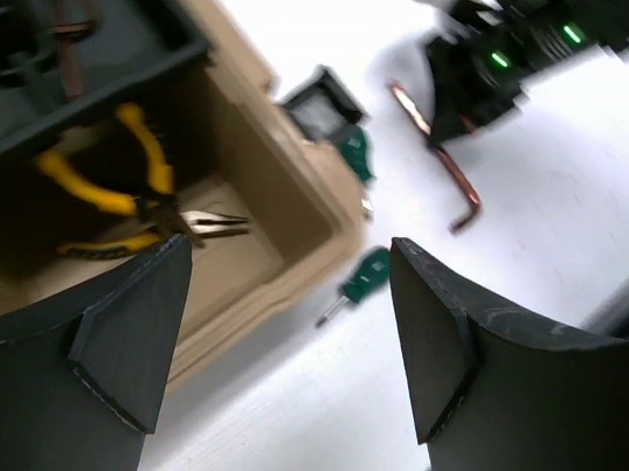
To sit at the horizontal centre of the frame, the black tray at 145,41 should move right.
Which way the black tray at 145,41 moves to reach the stubby green screwdriver at 372,275, left or right in the image: right.
The way the black tray at 145,41 must go, vertically in the frame, to land at the stubby green screwdriver at 372,275 is down.
